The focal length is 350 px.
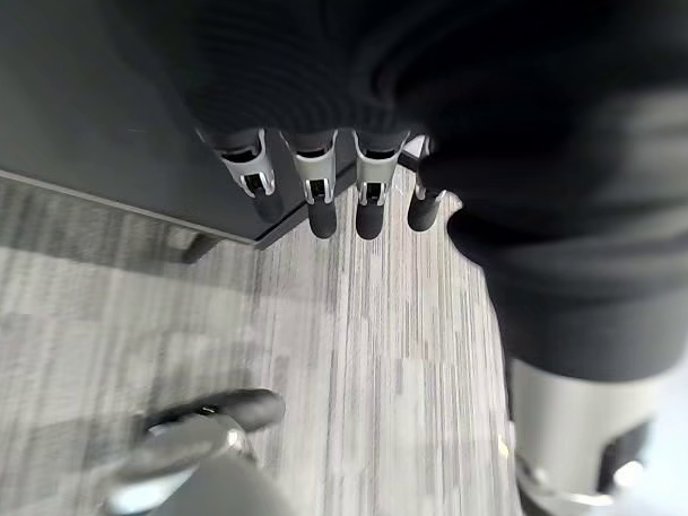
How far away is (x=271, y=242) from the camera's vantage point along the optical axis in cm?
44.7

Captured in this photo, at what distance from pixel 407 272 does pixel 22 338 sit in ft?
2.458

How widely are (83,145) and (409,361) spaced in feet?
2.569

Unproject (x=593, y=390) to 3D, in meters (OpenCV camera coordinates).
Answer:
(0.050, 0.026, 0.068)

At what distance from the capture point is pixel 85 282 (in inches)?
19.79

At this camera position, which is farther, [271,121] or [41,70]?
[41,70]

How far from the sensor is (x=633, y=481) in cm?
7.5

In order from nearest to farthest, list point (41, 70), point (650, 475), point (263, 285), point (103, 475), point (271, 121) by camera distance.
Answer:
point (271, 121) < point (41, 70) < point (103, 475) < point (263, 285) < point (650, 475)

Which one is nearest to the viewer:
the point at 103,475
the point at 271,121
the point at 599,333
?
the point at 599,333

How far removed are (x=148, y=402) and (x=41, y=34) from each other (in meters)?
0.488

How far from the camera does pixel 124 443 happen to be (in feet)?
1.616

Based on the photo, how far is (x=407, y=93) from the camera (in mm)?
63

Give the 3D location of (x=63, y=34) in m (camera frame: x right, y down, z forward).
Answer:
(-0.140, -0.112, 0.186)

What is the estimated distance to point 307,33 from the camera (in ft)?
0.205

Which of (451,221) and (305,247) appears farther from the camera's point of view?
(305,247)

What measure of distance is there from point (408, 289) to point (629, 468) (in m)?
0.851

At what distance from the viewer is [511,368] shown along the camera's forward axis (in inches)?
3.21

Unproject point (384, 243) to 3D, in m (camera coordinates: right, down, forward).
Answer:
(0.104, -0.035, 0.891)

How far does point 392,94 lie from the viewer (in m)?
0.066

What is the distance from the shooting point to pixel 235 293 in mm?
631

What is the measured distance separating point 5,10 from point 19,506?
0.542 meters

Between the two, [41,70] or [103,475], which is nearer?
[41,70]

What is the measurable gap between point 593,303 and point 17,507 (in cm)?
64.0
